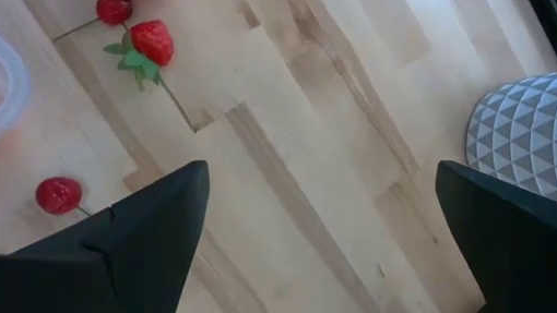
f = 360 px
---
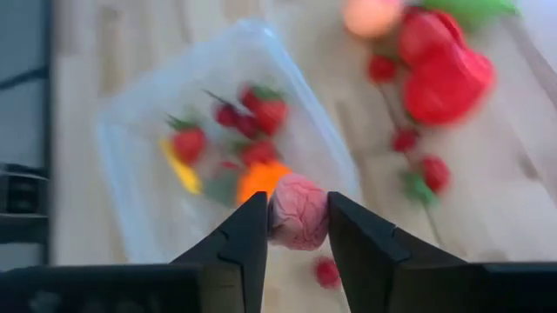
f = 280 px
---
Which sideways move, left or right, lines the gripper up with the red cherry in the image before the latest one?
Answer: left
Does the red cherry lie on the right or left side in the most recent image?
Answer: right
